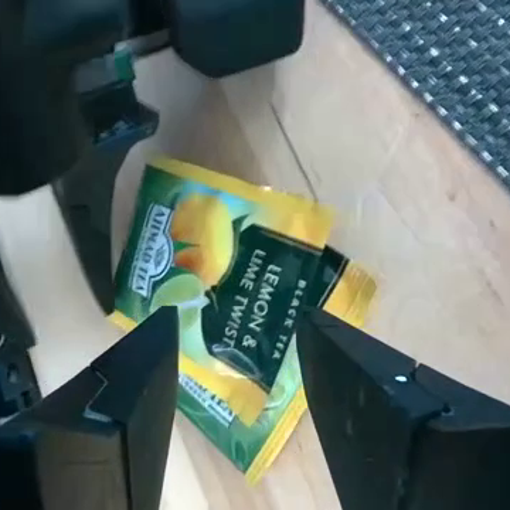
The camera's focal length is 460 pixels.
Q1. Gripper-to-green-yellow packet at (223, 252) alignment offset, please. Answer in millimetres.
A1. 5 millimeters left, then 5 millimeters up

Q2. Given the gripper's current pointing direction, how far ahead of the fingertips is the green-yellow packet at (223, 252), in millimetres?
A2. 40 millimeters

